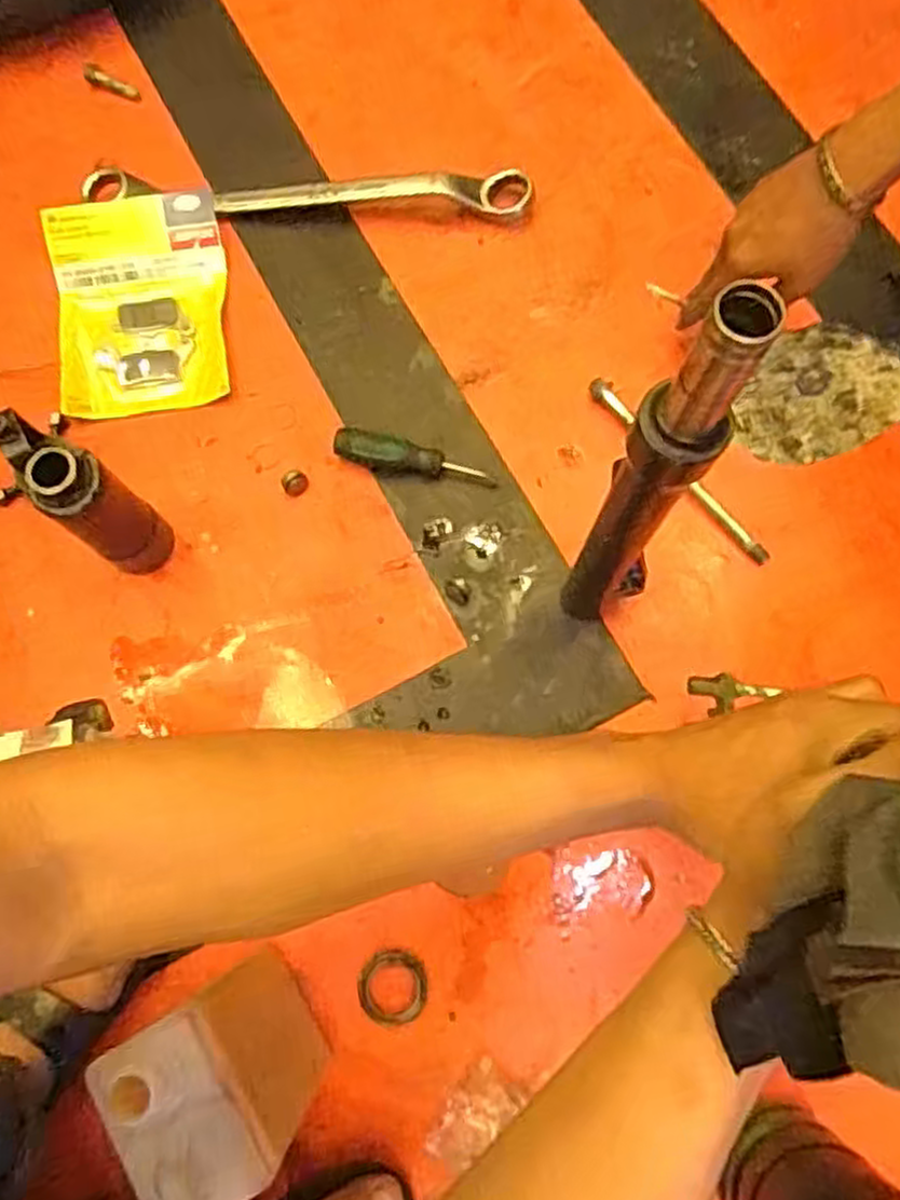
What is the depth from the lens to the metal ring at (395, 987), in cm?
56.8
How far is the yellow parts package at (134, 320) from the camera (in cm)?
70.7
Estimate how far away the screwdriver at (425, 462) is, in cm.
65.7
